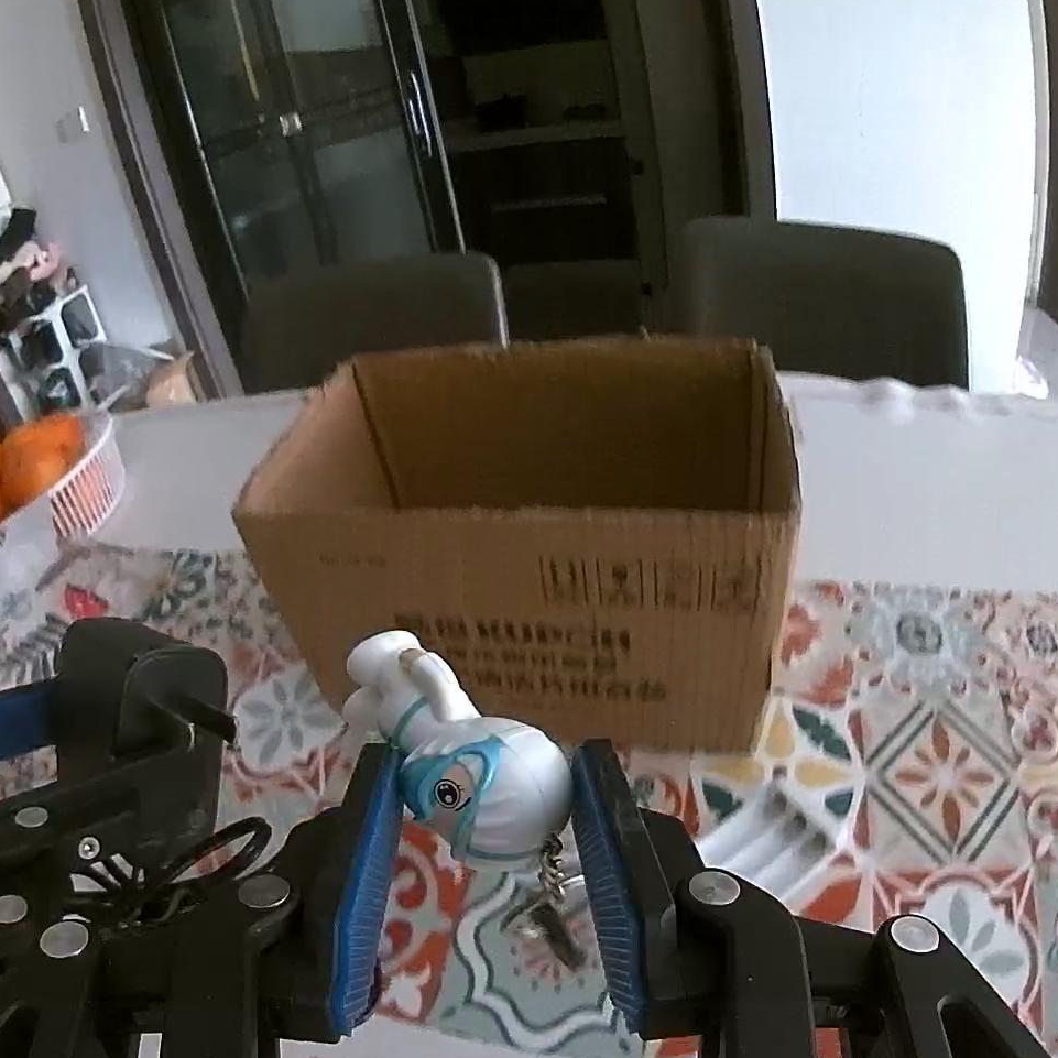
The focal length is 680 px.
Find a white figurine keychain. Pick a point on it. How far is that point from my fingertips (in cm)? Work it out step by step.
Where the fingertips would meet: pixel (489, 774), depth ≈ 12.9 cm
White figurine keychain: pixel (488, 785), depth ≈ 10.3 cm
Forward = object depth - fingertip depth = 10.3 - 12.9 = -2.6 cm
Right of the fingertips ≈ 0.0 cm
Down from the fingertips ≈ -0.6 cm
Total distance = √(forward² + right² + down²) = √((-2.6)² + 0.0² + (-0.6)²) = 2.7 cm
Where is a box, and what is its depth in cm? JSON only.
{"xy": [580, 517], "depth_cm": 23.2}
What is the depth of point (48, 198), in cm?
146.0
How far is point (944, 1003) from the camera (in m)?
0.050
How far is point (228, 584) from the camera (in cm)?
49.6
